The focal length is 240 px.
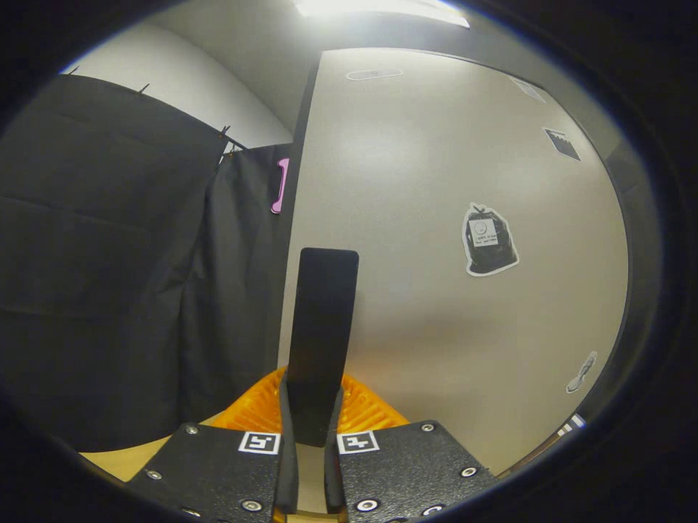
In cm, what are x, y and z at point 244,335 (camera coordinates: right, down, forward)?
(-40.9, 34.2, 84.1)

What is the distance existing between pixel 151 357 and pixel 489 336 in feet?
4.234

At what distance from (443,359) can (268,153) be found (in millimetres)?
1275

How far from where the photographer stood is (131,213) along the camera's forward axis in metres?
0.741

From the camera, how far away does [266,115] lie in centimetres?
226.6

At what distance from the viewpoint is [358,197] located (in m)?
0.147

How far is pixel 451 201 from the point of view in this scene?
0.138m

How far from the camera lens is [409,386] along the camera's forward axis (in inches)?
4.94

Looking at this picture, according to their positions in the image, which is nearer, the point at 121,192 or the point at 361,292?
the point at 361,292

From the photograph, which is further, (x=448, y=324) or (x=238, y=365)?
(x=238, y=365)

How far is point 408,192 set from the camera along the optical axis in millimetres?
142

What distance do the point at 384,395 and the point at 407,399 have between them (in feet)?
0.050

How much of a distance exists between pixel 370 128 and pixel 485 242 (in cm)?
12.1

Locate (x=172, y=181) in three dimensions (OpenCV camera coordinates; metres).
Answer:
(-0.928, -0.518, 0.963)

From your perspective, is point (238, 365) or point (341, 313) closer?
point (341, 313)

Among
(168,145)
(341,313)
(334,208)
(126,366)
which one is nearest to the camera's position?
(341,313)

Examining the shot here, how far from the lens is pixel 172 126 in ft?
2.907

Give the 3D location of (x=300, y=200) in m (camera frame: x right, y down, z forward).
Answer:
(-0.031, -0.047, 0.153)

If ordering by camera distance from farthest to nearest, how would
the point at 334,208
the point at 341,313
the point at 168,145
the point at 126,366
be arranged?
the point at 168,145 > the point at 126,366 > the point at 334,208 > the point at 341,313

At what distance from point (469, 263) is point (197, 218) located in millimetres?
1404

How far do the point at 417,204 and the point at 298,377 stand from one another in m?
0.131

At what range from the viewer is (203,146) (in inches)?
44.96

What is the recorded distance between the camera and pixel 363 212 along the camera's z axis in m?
0.145
